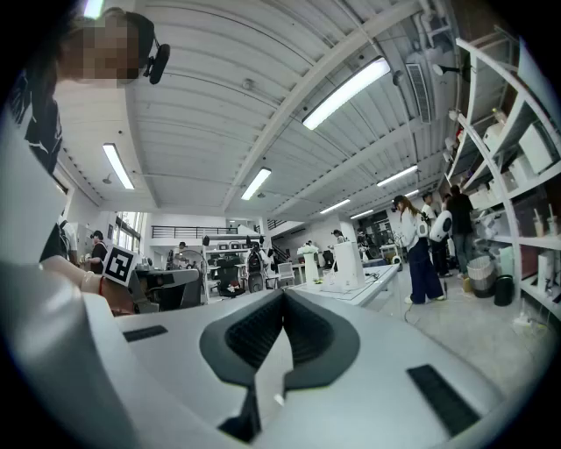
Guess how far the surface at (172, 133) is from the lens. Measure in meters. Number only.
1.39
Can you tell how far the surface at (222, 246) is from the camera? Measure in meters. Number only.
3.55
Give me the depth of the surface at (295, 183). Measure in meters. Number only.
3.44
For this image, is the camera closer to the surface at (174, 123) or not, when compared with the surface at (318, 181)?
Yes
